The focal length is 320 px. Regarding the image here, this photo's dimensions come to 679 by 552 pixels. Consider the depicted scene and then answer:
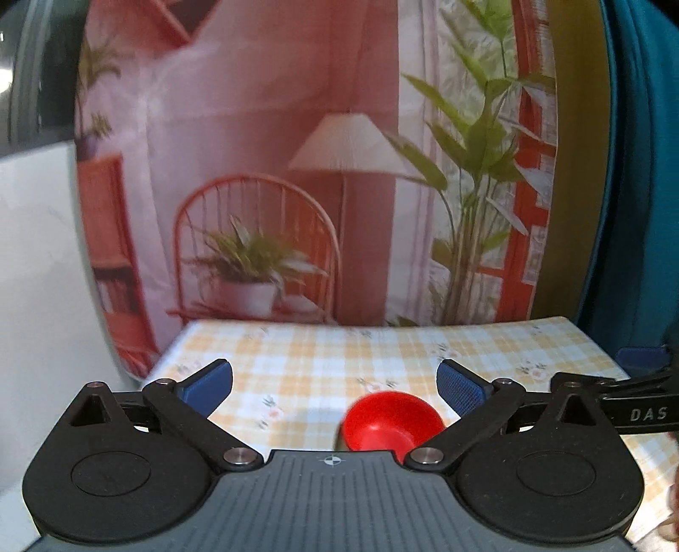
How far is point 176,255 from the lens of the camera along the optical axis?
2.404 feet

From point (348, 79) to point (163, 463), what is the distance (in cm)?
68.5

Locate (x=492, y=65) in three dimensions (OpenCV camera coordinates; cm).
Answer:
(35.0, -48.8, 50.5)

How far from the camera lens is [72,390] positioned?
0.787 meters

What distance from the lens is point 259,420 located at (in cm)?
42.7

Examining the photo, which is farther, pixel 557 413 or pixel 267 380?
pixel 267 380

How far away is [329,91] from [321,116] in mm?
59

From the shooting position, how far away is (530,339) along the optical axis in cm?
60.9

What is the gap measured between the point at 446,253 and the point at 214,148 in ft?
1.886

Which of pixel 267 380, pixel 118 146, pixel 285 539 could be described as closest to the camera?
pixel 285 539

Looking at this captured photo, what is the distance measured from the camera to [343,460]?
0.195ft

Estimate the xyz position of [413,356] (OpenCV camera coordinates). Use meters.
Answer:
(0.154, 0.131, 0.583)

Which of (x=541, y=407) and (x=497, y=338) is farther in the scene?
(x=497, y=338)

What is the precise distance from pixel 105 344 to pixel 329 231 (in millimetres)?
916

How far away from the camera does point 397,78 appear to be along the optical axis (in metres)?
0.543

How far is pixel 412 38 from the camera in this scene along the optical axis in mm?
501

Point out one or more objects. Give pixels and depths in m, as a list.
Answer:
- plate (388, 426): 0.371 m

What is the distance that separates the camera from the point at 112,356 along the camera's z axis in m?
0.951
